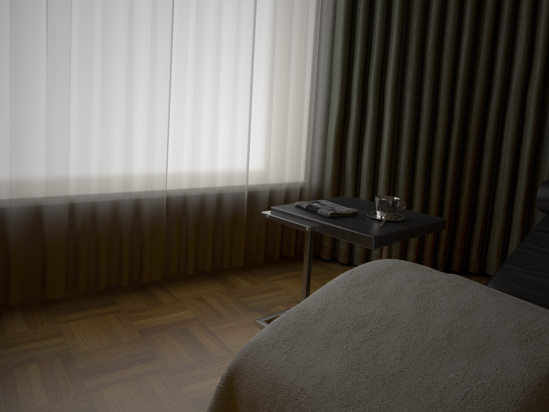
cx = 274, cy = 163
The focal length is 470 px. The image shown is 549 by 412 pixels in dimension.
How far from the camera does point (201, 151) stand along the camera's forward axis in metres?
2.42

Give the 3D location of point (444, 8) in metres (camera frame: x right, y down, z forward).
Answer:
(0.95, -0.86, 2.63)

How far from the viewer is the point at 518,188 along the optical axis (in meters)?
2.64

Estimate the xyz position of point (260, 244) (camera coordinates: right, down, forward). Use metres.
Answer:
(-0.08, 0.46, 2.68)

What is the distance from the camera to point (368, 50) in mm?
2729

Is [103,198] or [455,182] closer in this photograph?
[103,198]

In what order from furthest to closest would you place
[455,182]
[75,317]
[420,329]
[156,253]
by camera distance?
1. [455,182]
2. [156,253]
3. [75,317]
4. [420,329]

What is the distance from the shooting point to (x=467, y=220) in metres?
2.74

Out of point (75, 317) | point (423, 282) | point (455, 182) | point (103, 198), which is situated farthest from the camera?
point (455, 182)

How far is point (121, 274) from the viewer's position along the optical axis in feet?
7.37

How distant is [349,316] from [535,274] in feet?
2.99

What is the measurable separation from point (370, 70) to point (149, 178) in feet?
4.44

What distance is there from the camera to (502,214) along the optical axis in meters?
2.68

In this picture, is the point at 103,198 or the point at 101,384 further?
the point at 103,198

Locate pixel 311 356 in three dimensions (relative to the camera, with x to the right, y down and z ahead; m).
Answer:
(0.08, 0.43, 1.05)

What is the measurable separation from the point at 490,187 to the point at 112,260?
2.11 metres

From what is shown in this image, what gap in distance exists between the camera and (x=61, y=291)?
6.87 feet

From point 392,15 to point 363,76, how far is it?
1.20ft

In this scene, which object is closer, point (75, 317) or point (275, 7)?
point (75, 317)

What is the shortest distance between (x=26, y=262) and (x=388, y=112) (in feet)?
6.39

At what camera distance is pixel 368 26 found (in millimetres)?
2666

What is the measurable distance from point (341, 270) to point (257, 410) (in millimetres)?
1777

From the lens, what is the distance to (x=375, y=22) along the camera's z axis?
2.64m
